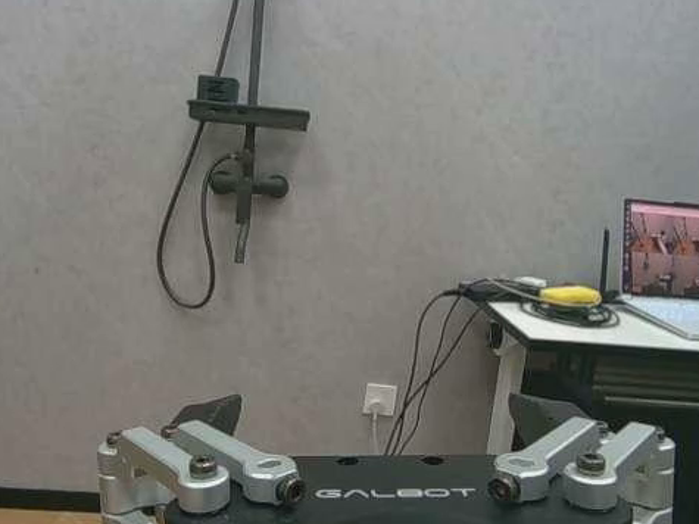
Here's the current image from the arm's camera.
> What's the distance from my viewpoint to pixel (83, 429), in m?
1.55
> If you measured straight from pixel (414, 326) to pixel (128, 309) with a ruler, what would you get, in m?
0.75
> I'd like the distance from the camera to pixel (368, 90). [m]
1.45
> Tell me the distance from the viewpoint to pixel (414, 326). [m]
1.56
